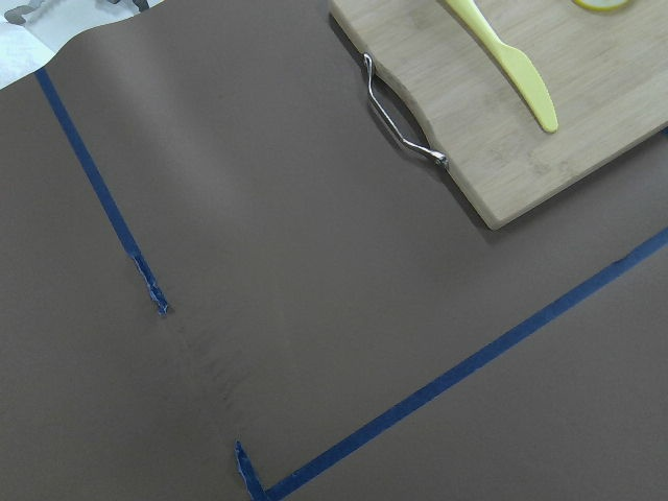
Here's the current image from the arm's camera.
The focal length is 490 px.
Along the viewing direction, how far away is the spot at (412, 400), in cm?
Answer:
33.5
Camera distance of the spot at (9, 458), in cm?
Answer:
33.9
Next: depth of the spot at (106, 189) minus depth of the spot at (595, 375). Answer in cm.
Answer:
5.7
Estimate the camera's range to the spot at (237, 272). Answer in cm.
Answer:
36.6
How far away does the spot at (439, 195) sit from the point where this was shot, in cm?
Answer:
37.4
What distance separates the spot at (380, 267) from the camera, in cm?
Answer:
36.1
